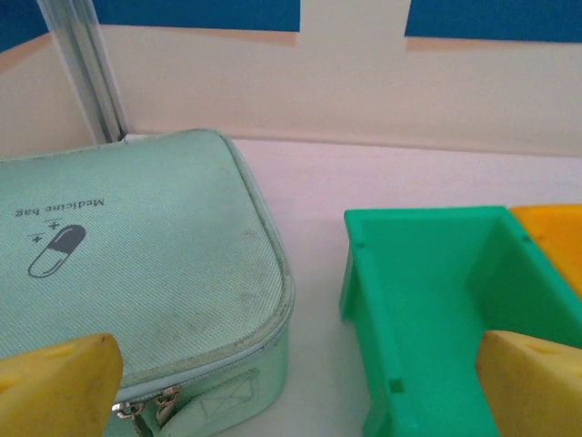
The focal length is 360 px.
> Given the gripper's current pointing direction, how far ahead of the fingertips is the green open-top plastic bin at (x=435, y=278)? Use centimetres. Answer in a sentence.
Along where the gripper points, the separation between its tips and the green open-top plastic bin is 17.4 centimetres.
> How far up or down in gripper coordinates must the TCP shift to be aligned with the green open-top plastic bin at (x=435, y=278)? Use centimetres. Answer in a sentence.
The TCP, moving up or down in gripper coordinates to center on the green open-top plastic bin at (x=435, y=278), needs to go 9.9 centimetres down.
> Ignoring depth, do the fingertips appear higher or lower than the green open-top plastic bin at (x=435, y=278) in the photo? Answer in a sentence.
In the photo, the fingertips appear lower than the green open-top plastic bin at (x=435, y=278).
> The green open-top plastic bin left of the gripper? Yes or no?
No
